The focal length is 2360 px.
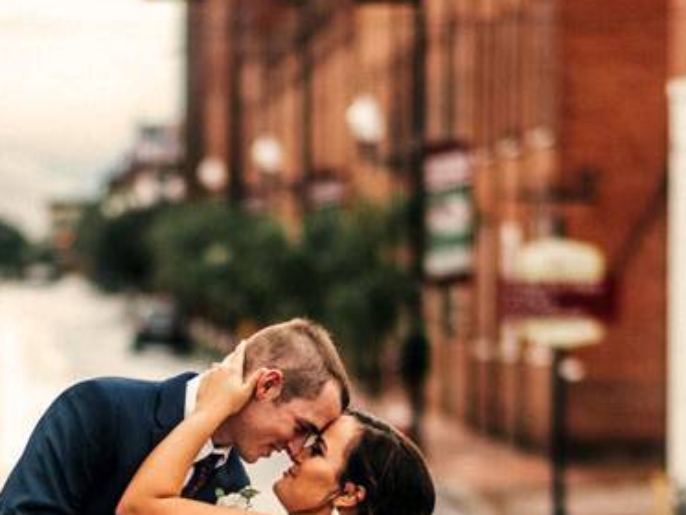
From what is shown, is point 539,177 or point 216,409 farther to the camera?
point 539,177

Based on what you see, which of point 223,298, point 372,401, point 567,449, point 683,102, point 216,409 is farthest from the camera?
point 223,298

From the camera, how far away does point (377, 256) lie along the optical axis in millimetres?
47281

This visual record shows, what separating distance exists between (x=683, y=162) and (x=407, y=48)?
2450 cm

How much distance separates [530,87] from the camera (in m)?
44.4

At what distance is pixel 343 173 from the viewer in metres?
68.1

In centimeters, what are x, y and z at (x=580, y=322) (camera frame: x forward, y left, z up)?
(3050, -304, -84)

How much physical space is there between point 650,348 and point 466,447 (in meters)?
5.19

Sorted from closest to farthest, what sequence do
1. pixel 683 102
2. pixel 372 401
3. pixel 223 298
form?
1. pixel 683 102
2. pixel 372 401
3. pixel 223 298

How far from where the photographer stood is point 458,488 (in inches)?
1454

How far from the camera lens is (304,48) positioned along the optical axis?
75.2 m

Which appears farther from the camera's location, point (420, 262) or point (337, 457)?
point (420, 262)

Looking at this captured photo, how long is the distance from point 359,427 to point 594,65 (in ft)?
124

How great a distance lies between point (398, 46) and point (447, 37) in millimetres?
5560

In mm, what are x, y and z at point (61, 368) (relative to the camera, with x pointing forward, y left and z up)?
(76169, 9108, -3603)

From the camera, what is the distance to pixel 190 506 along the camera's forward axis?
16.7ft

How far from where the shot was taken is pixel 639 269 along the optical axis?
138 feet

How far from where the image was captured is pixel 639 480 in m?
38.9

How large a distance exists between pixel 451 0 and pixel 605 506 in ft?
69.6

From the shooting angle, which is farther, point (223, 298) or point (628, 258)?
point (223, 298)

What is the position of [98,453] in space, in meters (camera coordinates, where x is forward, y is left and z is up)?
(5.29, 0.55, -0.44)

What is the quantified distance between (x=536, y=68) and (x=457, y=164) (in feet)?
19.1

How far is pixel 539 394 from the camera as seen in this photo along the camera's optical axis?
43255mm
